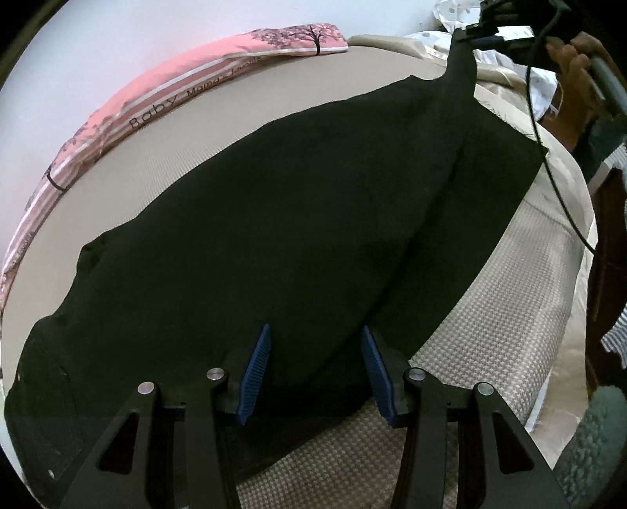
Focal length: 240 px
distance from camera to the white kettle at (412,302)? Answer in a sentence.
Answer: I don't see the white kettle anywhere in the frame.
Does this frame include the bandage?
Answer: nope
